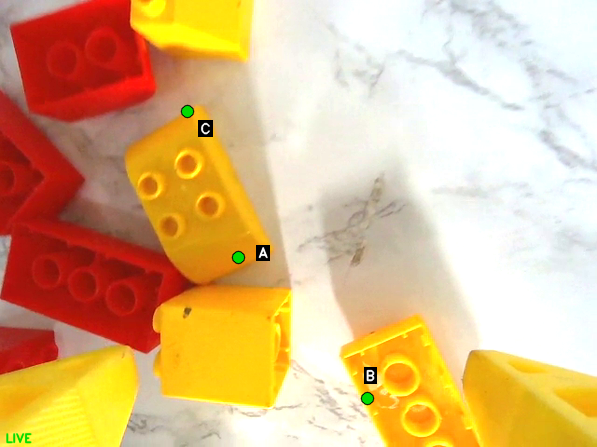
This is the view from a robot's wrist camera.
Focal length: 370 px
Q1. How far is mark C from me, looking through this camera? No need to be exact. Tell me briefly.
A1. Approximately 5 inches.

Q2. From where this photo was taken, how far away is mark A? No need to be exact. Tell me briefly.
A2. Close to 5 inches.

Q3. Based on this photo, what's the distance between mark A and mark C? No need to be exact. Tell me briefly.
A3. I'd say 2 inches.

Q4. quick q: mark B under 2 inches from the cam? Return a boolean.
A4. false

